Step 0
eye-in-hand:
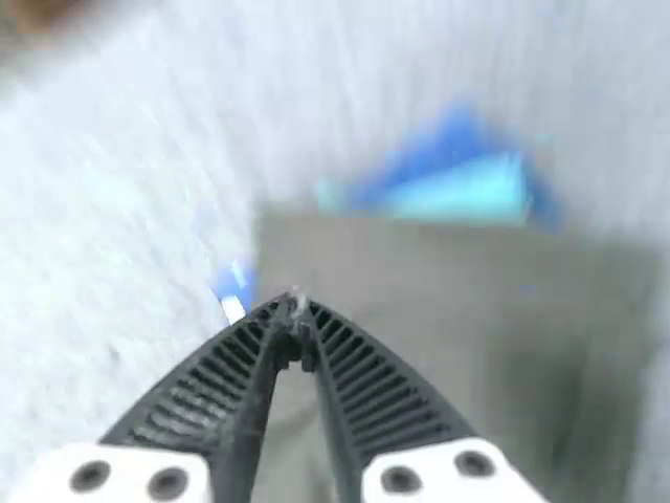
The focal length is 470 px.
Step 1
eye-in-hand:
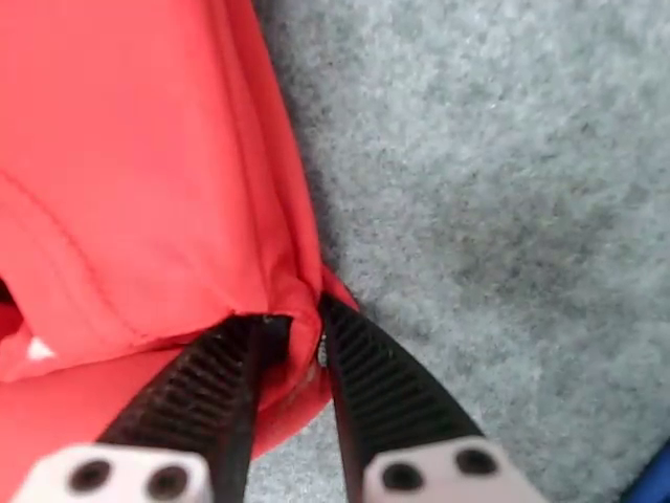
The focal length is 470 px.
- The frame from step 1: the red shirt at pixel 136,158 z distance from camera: 4.0 inches
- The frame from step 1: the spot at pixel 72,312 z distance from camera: 4.6 inches
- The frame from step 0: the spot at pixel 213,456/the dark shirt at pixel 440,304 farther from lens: the dark shirt at pixel 440,304
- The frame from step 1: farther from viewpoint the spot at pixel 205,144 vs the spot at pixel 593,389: the spot at pixel 593,389
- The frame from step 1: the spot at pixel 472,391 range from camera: 5.5 inches
